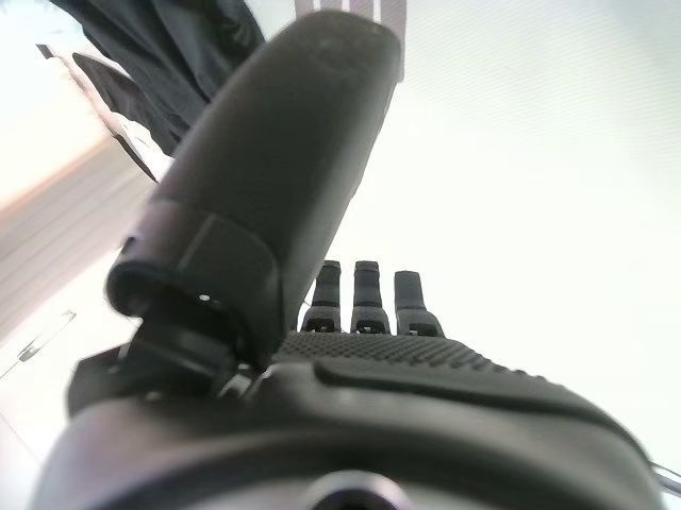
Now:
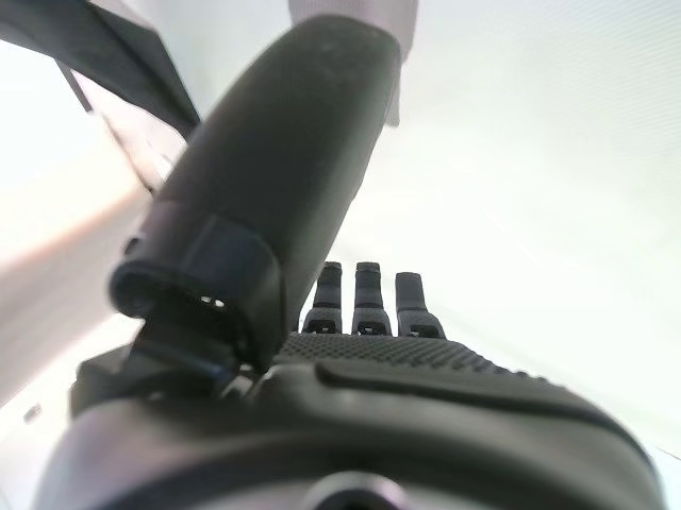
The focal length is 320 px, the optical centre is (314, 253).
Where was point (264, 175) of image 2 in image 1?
on the gripper
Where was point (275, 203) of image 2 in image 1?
on the gripper
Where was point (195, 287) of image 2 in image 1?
on the gripper
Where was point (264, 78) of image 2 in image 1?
on the gripper
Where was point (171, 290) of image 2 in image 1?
on the gripper
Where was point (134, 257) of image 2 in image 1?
on the gripper
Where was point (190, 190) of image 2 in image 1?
on the gripper
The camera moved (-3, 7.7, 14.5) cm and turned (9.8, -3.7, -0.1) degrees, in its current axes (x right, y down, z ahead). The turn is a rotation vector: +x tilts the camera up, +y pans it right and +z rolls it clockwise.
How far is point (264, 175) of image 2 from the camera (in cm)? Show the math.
In image 1: it moves with the camera, so can't triangulate
Depth by eye ≈ 6.0 cm
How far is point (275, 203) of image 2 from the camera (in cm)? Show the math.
In image 1: it moves with the camera, so can't triangulate
Depth by eye ≈ 6.0 cm
